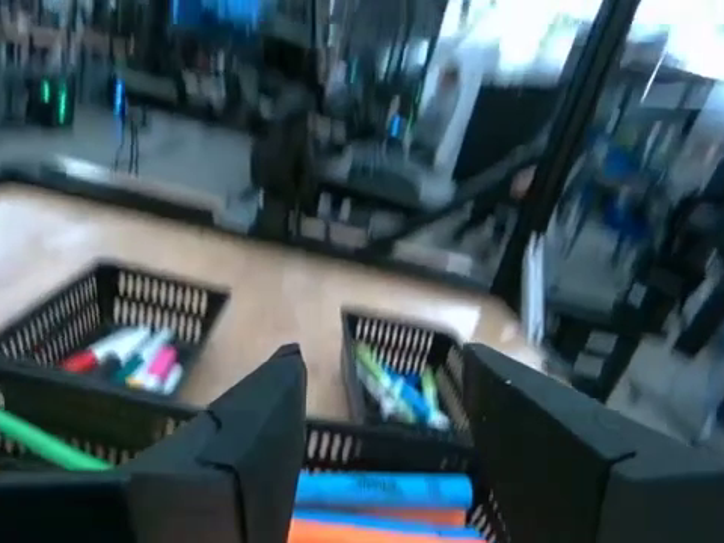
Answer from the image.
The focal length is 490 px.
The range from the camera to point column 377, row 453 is 29cm.
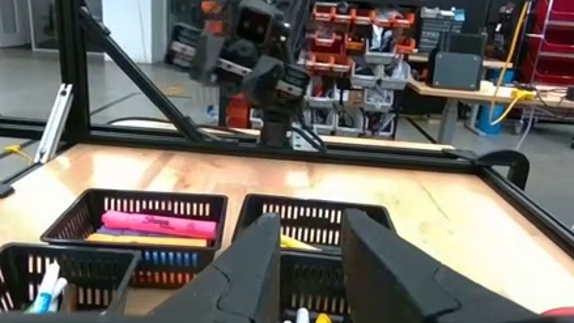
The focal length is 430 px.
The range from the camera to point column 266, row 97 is 53cm.
